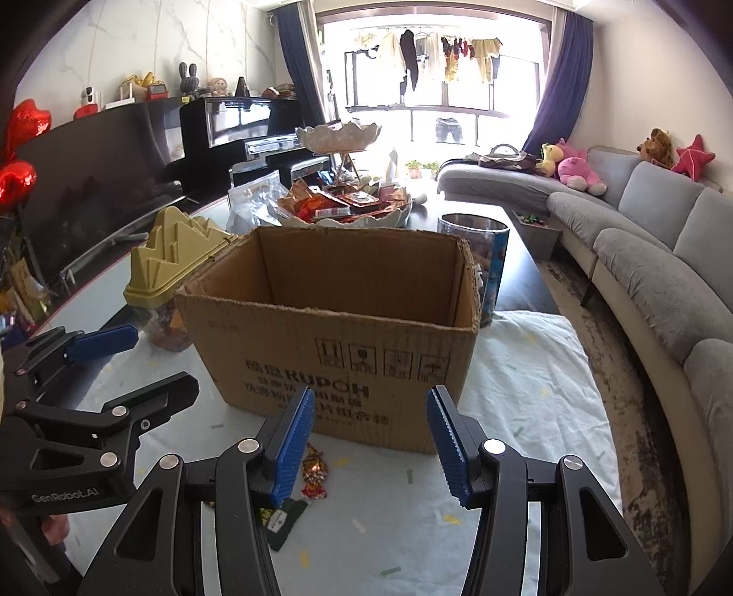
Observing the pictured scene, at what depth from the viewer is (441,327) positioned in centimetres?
14.4

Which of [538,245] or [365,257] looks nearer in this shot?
[365,257]

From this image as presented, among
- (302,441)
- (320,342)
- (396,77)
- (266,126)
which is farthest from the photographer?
(396,77)

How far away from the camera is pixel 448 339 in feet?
0.48

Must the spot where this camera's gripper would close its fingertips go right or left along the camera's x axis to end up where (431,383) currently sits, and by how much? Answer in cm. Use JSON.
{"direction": "right", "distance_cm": 3.6}

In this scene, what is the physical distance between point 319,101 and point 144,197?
1.76 metres

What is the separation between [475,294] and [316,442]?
19.5 cm

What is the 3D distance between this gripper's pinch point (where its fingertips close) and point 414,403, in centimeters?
6.7

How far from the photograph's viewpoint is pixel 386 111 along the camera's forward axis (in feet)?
10.73

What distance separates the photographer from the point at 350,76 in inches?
117.52

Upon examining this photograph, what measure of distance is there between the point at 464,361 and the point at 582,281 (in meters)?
1.57

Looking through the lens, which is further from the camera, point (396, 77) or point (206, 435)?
point (396, 77)

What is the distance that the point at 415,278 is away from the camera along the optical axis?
0.946 ft

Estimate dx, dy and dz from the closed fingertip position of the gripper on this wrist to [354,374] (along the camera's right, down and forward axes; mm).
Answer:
(-12, 2, 51)

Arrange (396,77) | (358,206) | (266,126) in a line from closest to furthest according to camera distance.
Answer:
1. (358,206)
2. (266,126)
3. (396,77)

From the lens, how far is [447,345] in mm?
148

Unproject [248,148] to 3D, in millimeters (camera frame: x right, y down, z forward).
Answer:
(-720, -990, 1346)

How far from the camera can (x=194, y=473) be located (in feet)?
0.20

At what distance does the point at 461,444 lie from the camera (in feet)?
0.26

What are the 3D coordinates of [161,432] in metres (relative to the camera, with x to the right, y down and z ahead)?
(-0.242, 0.134, 0.239)

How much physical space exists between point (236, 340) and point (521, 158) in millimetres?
2287

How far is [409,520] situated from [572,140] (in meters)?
3.00

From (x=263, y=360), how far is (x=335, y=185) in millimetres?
561

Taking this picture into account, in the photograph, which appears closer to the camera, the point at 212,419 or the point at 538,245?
the point at 212,419

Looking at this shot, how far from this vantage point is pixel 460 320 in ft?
0.73

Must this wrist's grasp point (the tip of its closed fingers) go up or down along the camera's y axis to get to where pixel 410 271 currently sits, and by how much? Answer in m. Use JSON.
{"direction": "up", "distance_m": 0.082}

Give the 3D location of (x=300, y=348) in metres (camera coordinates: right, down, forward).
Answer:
(-0.046, 0.021, 0.178)
